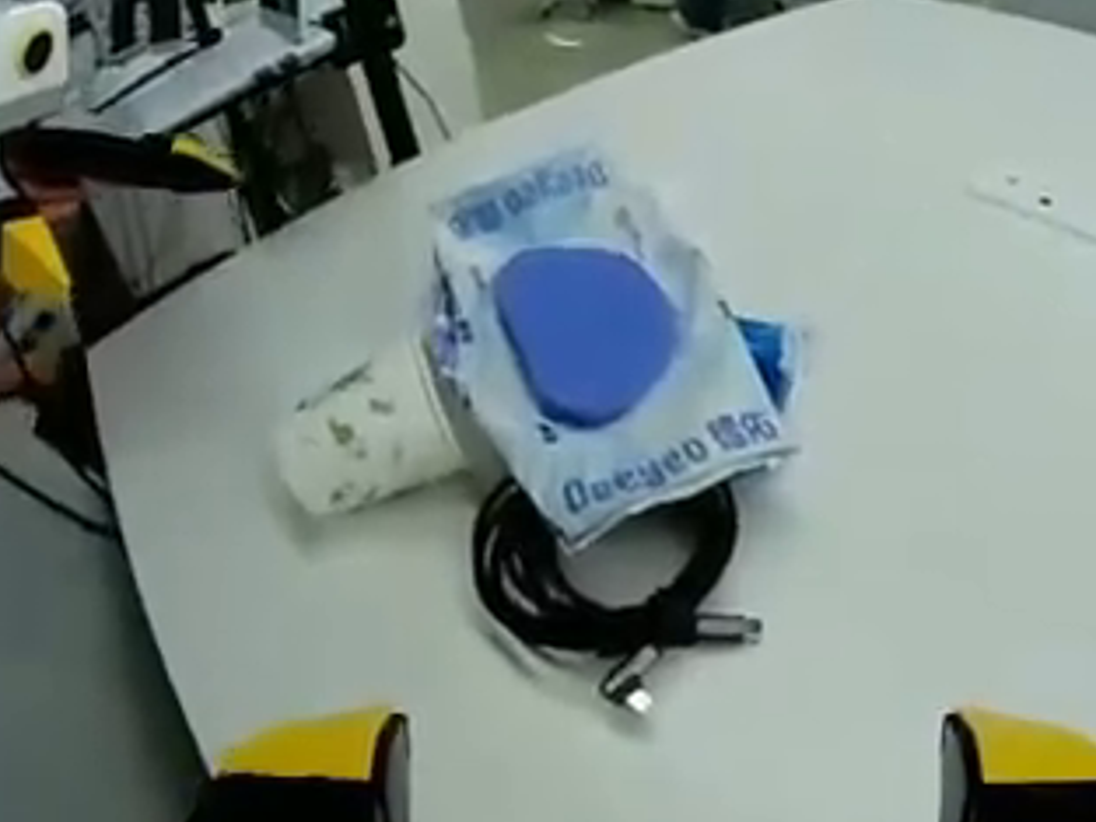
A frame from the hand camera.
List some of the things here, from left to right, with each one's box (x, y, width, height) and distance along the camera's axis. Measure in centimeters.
- white paper cup: [277, 336, 189, 182]; 29.9 cm
- white blue plastic package: [431, 150, 364, 399]; 29.2 cm
- black coiled cable: [473, 479, 287, 235]; 28.4 cm

